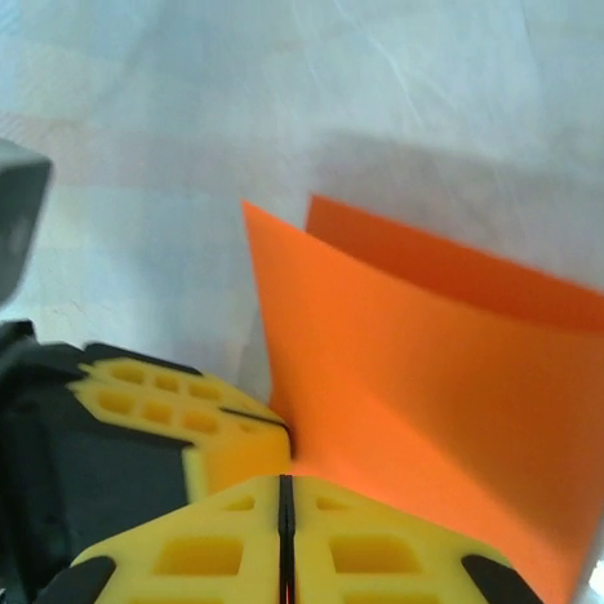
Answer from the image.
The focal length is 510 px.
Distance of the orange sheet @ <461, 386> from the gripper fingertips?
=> 4.5 centimeters
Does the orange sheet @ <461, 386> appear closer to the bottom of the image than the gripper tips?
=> no
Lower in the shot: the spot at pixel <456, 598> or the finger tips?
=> the spot at pixel <456, 598>
